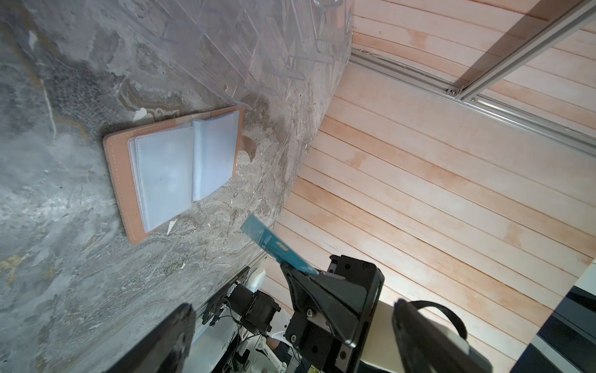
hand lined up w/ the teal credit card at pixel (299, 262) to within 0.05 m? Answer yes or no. Yes.
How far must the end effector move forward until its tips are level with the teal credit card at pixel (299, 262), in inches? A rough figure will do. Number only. 2
